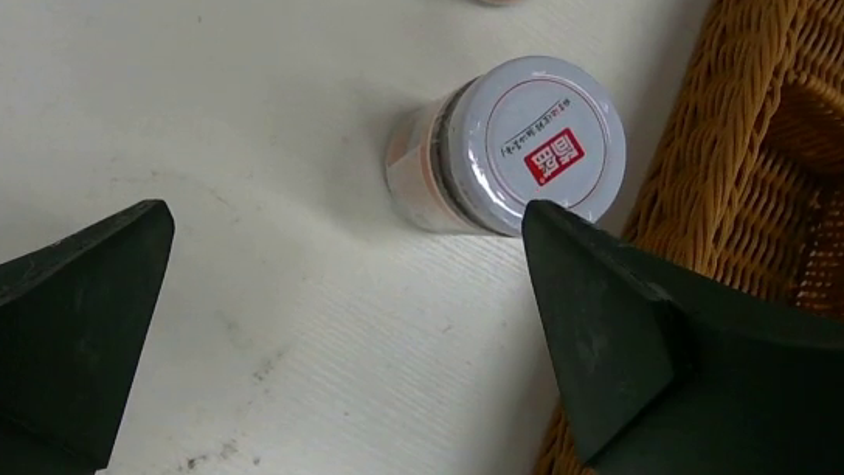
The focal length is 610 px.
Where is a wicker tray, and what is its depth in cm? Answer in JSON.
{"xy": [790, 213], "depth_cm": 32.5}
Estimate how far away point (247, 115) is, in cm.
27.3
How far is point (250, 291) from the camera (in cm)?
26.3
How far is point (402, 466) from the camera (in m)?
0.269
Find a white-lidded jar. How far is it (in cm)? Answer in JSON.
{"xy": [532, 131], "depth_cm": 20.0}
